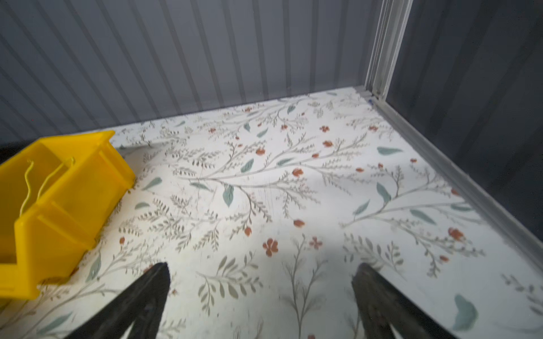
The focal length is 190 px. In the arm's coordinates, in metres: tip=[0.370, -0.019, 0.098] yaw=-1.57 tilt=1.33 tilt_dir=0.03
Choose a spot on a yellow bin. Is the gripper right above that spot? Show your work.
Yellow bin: pixel (67, 199)
Going straight down, the gripper lands at: (273, 323)
Gap right in the image ≈ -0.206 m
Gap up in the image ≈ 0.093 m
Image right, in the arm's axes = (cos(yaw), sin(yaw)) = (cos(-1.57), sin(-1.57)) = (0.001, -1.000)
Image up, in the arm's axes = (-sin(yaw), cos(yaw)) = (1.000, 0.001)
Move = gap right · image right + gap up · image up = -0.206 · (0.001, -1.000) + 0.093 · (1.000, 0.001) = (0.093, 0.206) m
Target = tip + move = (0.370, -0.019) + (0.093, 0.206) = (0.463, 0.187) m
Length of the move = √(0.093² + 0.206²) = 0.226 m
Lined up (within 0.02 m)? 0.226 ≥ 0.02, so no
